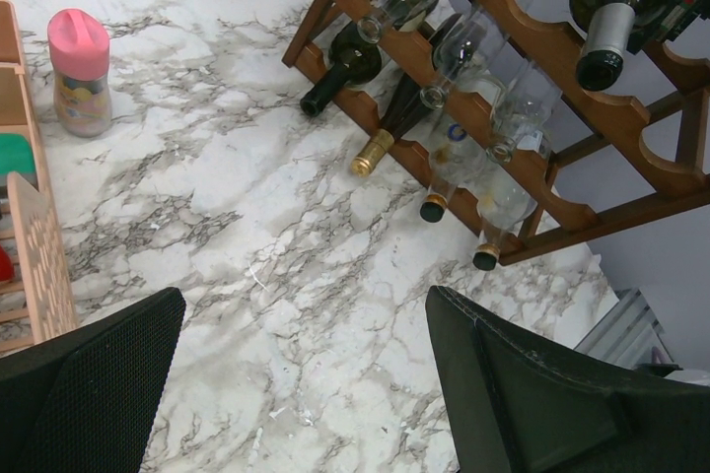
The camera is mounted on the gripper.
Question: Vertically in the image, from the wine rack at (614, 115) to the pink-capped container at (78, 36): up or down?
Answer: up

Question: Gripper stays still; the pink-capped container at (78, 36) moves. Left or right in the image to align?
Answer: right

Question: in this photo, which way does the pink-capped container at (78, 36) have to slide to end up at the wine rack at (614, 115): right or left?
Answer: right

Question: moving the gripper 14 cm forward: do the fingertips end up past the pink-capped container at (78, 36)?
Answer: no

